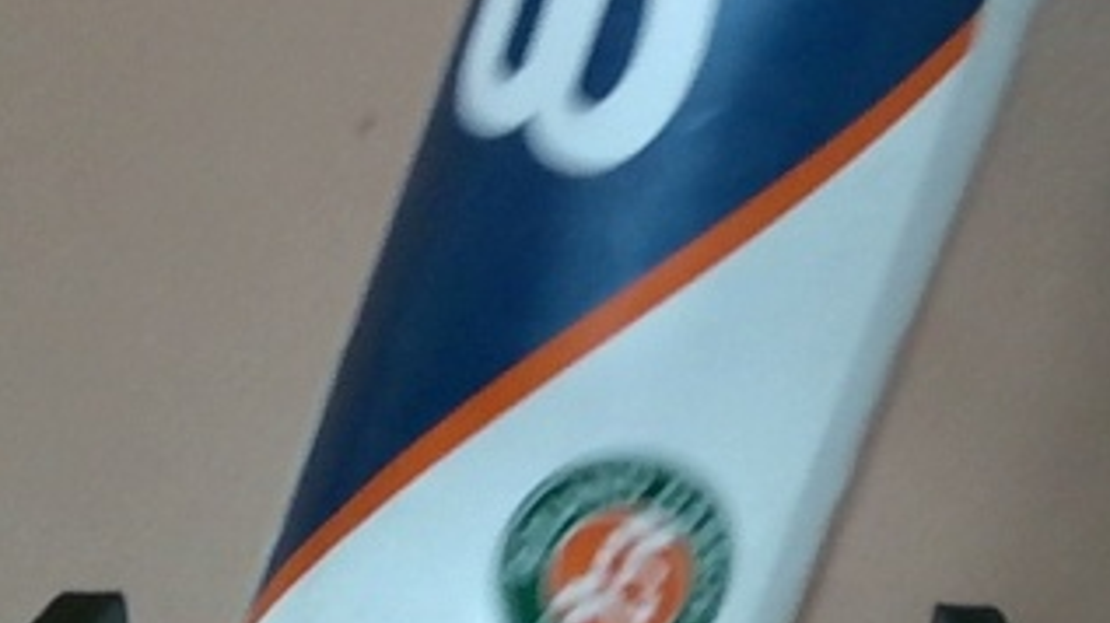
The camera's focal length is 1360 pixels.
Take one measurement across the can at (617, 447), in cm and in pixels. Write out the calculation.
True size ≈ 6.7 cm
Edge pixels: (345, 346), (831, 526)
Size in pixels = √((831 − 345)² + (526 − 346)²) = 518 px
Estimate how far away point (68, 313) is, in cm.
24.6
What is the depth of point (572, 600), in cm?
15.8
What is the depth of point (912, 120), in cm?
16.3
